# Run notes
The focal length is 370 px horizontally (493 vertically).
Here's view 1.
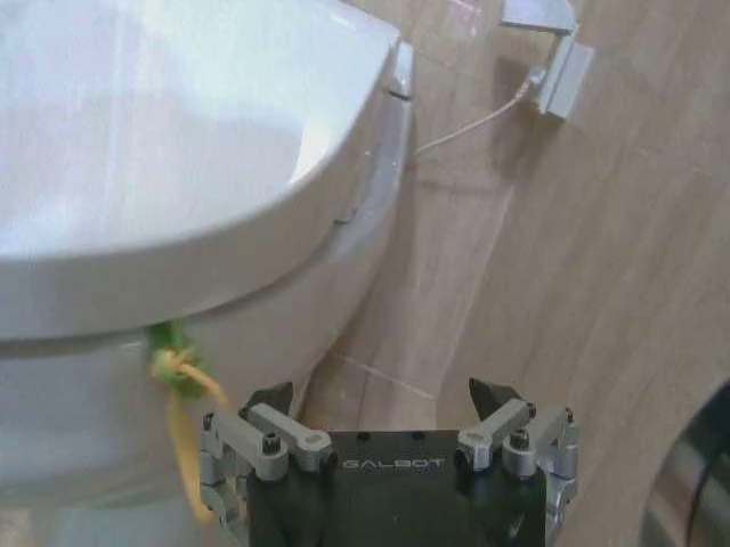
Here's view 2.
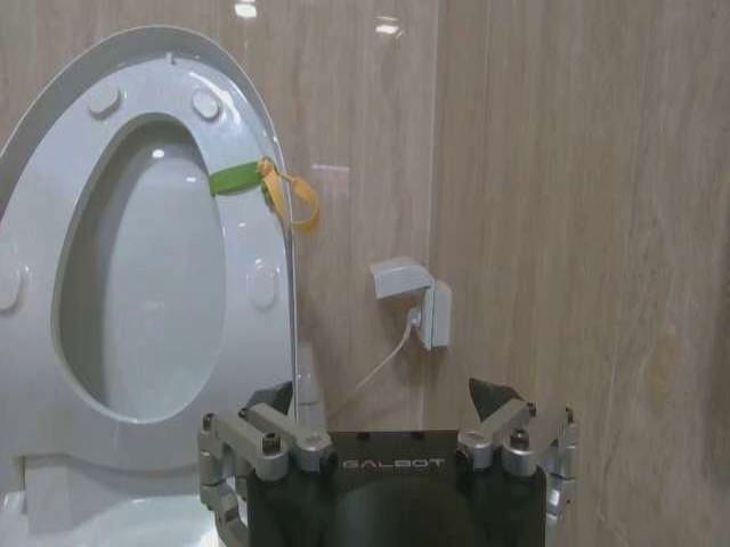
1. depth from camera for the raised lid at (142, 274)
about 50.9 centimetres
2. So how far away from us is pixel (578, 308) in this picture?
about 39.4 centimetres
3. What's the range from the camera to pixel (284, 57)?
about 77.9 centimetres
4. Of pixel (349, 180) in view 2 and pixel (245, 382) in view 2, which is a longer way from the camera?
pixel (349, 180) in view 2
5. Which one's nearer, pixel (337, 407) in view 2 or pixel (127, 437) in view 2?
pixel (127, 437) in view 2
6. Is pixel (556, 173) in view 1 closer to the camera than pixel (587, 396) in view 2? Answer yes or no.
no
